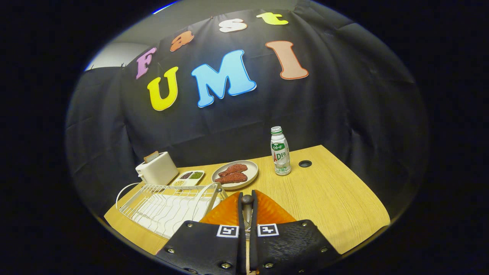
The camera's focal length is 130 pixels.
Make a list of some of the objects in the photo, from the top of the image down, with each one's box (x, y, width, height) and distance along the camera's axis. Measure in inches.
blue letter M: [191, 50, 65, 58], 20.6 in
yellow letter U: [147, 66, 31, 45], 24.9 in
white plastic bottle: [271, 126, 20, 50], 15.4 in
white toaster: [136, 152, 42, 33], 19.6 in
round white plate: [211, 160, 47, 30], 19.2 in
reddish-brown meat piece: [219, 163, 29, 14], 21.0 in
reddish-brown meat piece: [215, 172, 33, 12], 18.1 in

